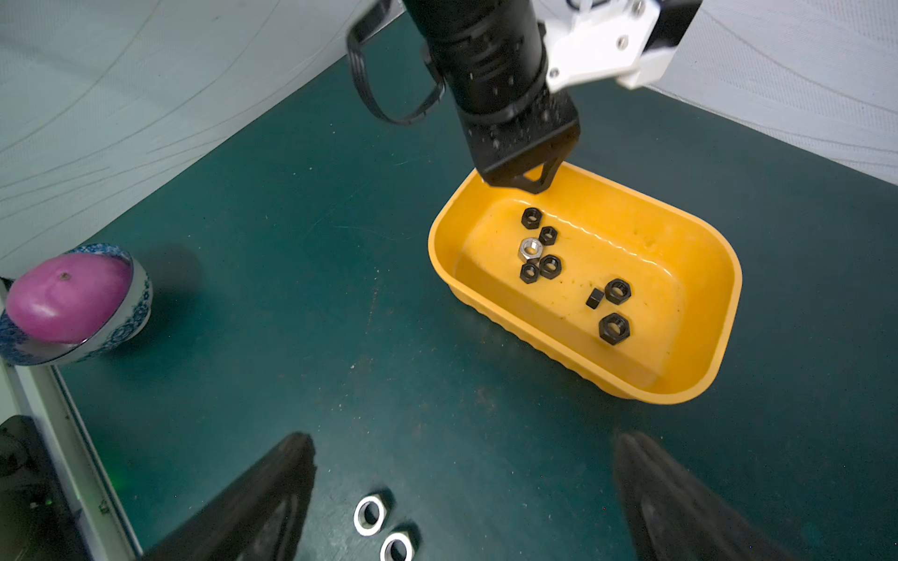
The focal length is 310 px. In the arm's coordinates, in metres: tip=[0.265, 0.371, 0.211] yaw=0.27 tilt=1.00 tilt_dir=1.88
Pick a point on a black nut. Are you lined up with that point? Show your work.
Black nut: at (612, 326)
Going straight down, the gripper lands at: (475, 468)
Error right in the picture ~ 0.138 m
Error up in the picture ~ 0.114 m
Picture right, in the arm's axes = (cos(yaw), sin(yaw)) = (cos(0.27), sin(0.27)) = (0.964, 0.267)
Picture up, in the arm's axes = (-sin(yaw), cos(yaw)) = (-0.267, 0.964)
Move = error right * picture right + error up * picture up = 0.138 * (0.964, 0.267) + 0.114 * (-0.267, 0.964) = (0.103, 0.147) m
Goal = tip + move = (0.265, 0.371) + (0.103, 0.147) = (0.368, 0.518) m
Distance to move = sqrt(0.103**2 + 0.147**2) = 0.179 m
Lined up (within 0.02 m)? 0.179 >= 0.02, so no
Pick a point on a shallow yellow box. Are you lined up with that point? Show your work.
Shallow yellow box: at (625, 236)
Going straight down, the gripper lands at: (475, 468)
Error right in the picture ~ 0.162 m
Error up in the picture ~ 0.200 m
Picture right, in the arm's axes = (cos(yaw), sin(yaw)) = (cos(0.27), sin(0.27)) = (0.964, 0.267)
Picture up, in the arm's axes = (-sin(yaw), cos(yaw)) = (-0.267, 0.964)
Move = error right * picture right + error up * picture up = 0.162 * (0.964, 0.267) + 0.200 * (-0.267, 0.964) = (0.103, 0.236) m
Goal = tip + move = (0.265, 0.371) + (0.103, 0.236) = (0.368, 0.607) m
Distance to move = sqrt(0.103**2 + 0.236**2) = 0.257 m
Lined up (within 0.02 m)? 0.257 >= 0.02, so no
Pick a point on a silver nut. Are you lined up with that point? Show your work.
Silver nut: at (531, 246)
Going straight down, the gripper lands at: (475, 468)
Error right in the picture ~ 0.066 m
Error up in the picture ~ 0.198 m
Picture right, in the arm's axes = (cos(yaw), sin(yaw)) = (cos(0.27), sin(0.27)) = (0.964, 0.267)
Picture up, in the arm's axes = (-sin(yaw), cos(yaw)) = (-0.267, 0.964)
Move = error right * picture right + error up * picture up = 0.066 * (0.964, 0.267) + 0.198 * (-0.267, 0.964) = (0.011, 0.208) m
Goal = tip + move = (0.265, 0.371) + (0.011, 0.208) = (0.276, 0.579) m
Distance to move = sqrt(0.011**2 + 0.208**2) = 0.208 m
Lined up (within 0.02 m)? 0.208 >= 0.02, so no
